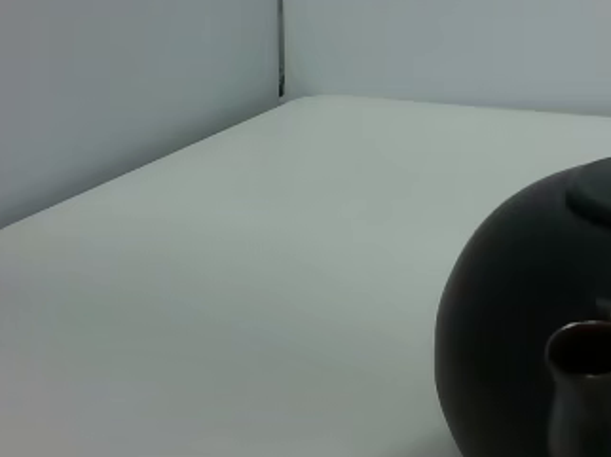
Prompt: How far from the camera would you say point <587, 67> is?
Response: I'd estimate 72.9 cm.

Prompt: How far from the camera would you say point <555, 311> is?
Response: I'd estimate 26.1 cm.

Prompt: How far from the camera would you say point <312, 10> is?
Response: I'd estimate 78.7 cm.

Prompt: How far from the camera would you say point <393, 329> is?
Response: I'd estimate 42.7 cm.

Prompt: How far from the camera would you say point <211, 456> is?
Response: I'd estimate 34.1 cm.

